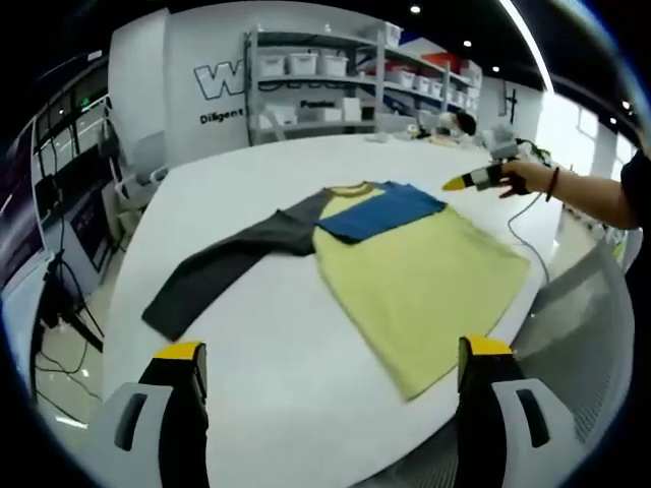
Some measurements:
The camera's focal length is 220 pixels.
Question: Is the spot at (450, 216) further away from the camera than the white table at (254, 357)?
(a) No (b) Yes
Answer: b

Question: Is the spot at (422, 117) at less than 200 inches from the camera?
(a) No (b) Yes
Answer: b

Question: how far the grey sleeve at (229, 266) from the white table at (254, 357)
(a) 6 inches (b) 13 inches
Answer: a

